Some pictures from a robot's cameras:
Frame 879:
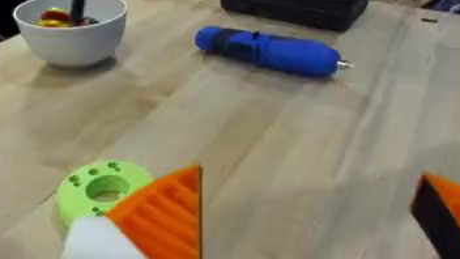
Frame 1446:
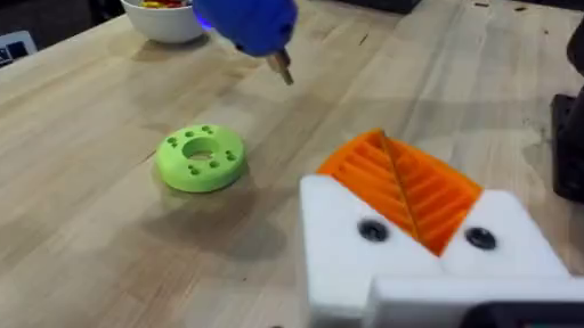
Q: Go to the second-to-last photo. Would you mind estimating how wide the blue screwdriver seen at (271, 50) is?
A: 5 cm
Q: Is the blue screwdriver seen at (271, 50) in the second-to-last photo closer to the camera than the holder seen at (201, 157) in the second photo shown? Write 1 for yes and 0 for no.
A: 0
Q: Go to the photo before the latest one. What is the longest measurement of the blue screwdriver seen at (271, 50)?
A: 21 cm
